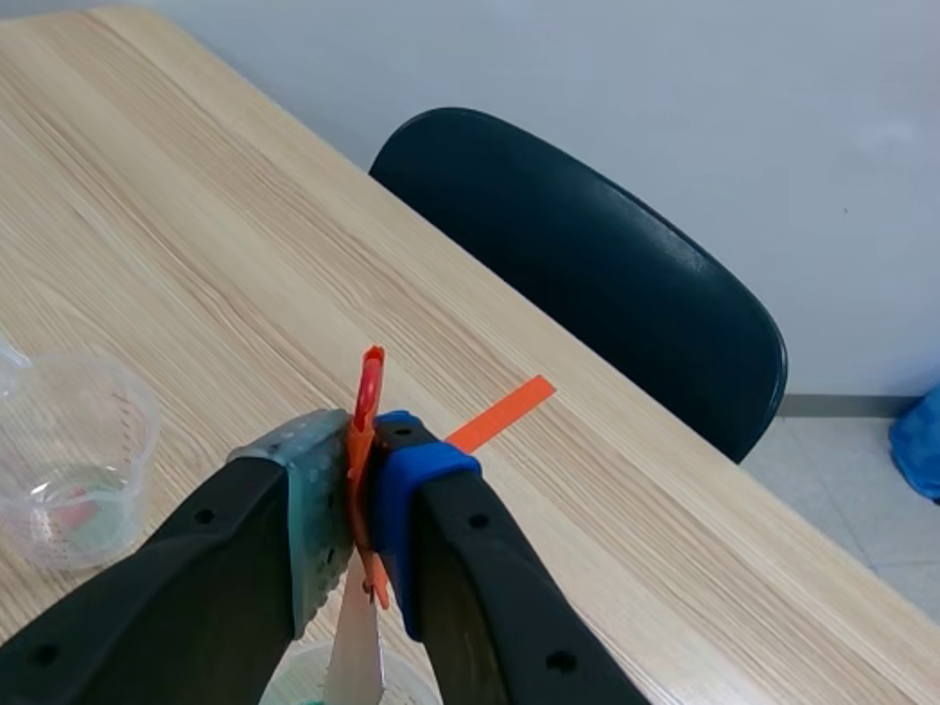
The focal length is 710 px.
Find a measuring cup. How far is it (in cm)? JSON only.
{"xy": [49, 435], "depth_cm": 41.5}
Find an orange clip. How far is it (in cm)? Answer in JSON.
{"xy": [359, 438], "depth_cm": 12.1}
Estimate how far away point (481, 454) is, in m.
0.485
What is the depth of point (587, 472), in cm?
49.4
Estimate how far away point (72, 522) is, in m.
0.329
